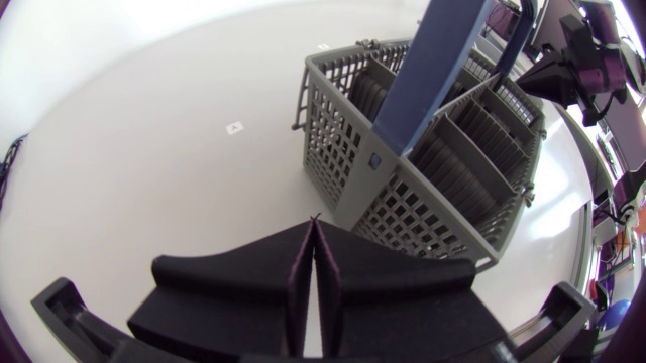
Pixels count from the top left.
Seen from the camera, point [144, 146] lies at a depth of 22cm.
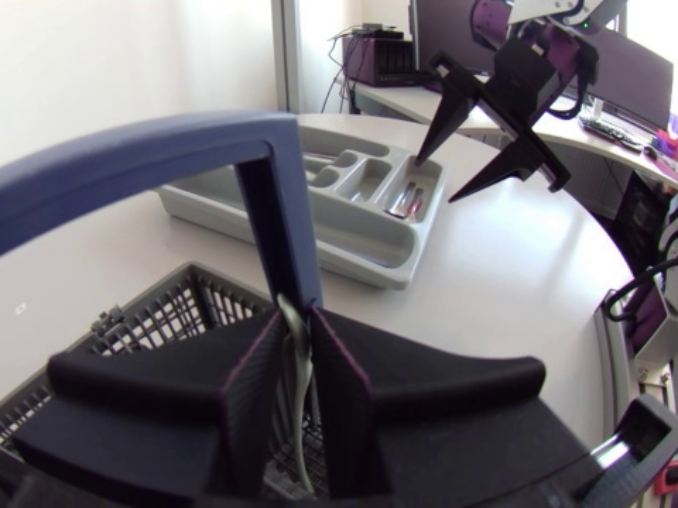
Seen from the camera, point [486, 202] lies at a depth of 45cm.
